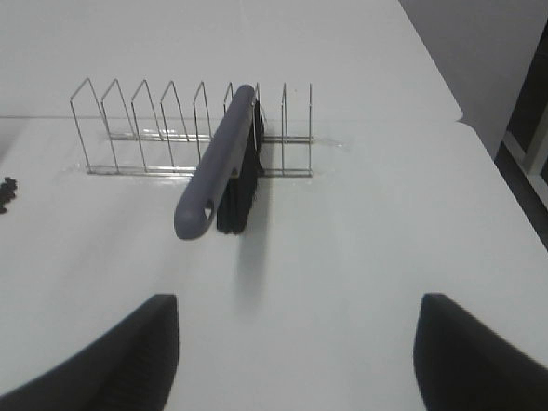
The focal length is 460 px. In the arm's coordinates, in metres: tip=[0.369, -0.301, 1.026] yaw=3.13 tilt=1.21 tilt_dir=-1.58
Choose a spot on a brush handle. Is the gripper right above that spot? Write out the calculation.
Brush handle: pixel (197, 206)
Going straight down, the gripper lands: below the image
Gap right in the image ≈ -0.076 m
Gap up in the image ≈ 0.211 m
Image right, in the arm's axes = (cos(yaw), sin(yaw)) = (cos(3.13), sin(3.13)) = (-1.000, 0.012)
Image up, in the arm's axes = (-sin(yaw), cos(yaw)) = (-0.012, -1.000)
Move = gap right × image right + gap up × image up = -0.076 × (-1.000, 0.012) + 0.211 × (-0.012, -1.000) = (0.073, -0.212) m
Goal = tip + move = (0.369, -0.301) + (0.073, -0.212) = (0.442, -0.513) m
Distance to move = √(0.073² + (-0.212)²) = 0.224 m
Lined up (within 0.02 m)? 0.224 ≥ 0.02, so no
